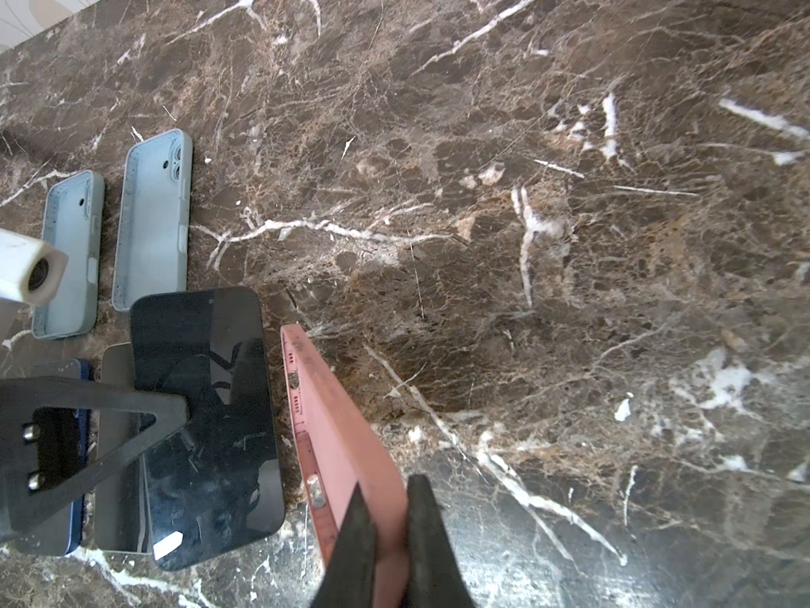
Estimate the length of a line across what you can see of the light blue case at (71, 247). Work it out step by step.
True span ≈ 15.5 cm
Edge pixels: (62, 337), (80, 171)
Span in the image = √((80 − 62)² + (337 − 171)²) = 167 px
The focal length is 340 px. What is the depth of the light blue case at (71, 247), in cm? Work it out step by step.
Distance = focal length × true span ÷ span in the image = 340 × 15.5 ÷ 167 = 31.6 cm
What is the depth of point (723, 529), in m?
0.158
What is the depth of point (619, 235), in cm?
19.1
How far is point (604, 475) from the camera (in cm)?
17.6
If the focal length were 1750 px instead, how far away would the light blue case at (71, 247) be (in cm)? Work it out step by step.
Distance = focal length × true span ÷ span in the image = 1750 × 15.5 ÷ 167 = 162.4 cm
